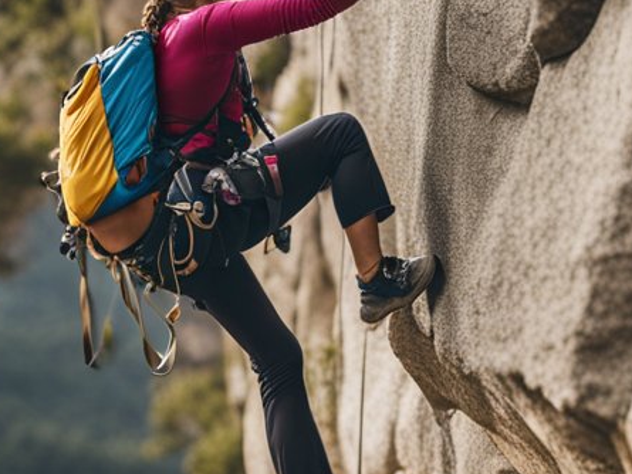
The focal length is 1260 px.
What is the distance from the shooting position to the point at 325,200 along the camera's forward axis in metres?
11.4

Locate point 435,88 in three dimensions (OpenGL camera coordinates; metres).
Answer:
(0.62, 0.80, -6.89)

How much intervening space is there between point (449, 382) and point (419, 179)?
1.13 metres

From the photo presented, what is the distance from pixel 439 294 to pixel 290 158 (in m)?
1.06

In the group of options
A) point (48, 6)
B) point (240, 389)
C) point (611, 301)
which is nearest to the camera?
point (611, 301)

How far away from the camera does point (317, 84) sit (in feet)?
36.4

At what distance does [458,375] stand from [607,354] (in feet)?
4.68

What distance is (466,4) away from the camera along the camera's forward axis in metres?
6.55

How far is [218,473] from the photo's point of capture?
61.8ft

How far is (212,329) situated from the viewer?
80.7 ft

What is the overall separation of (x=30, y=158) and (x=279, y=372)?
39.7 feet

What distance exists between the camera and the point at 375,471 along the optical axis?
10190mm

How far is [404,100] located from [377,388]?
321 centimetres

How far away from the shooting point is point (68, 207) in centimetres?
621

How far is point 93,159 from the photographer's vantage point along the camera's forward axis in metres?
6.14

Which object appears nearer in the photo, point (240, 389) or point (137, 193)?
point (137, 193)

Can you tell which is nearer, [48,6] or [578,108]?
[578,108]

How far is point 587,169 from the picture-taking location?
5460mm

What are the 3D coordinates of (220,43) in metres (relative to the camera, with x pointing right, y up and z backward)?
(-0.46, 0.94, -6.07)

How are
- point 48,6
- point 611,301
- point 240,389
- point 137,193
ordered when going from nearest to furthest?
1. point 611,301
2. point 137,193
3. point 240,389
4. point 48,6

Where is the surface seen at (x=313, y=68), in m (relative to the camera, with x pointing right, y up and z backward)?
(-0.04, 1.58, -11.91)

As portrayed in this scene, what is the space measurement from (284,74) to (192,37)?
6.89m
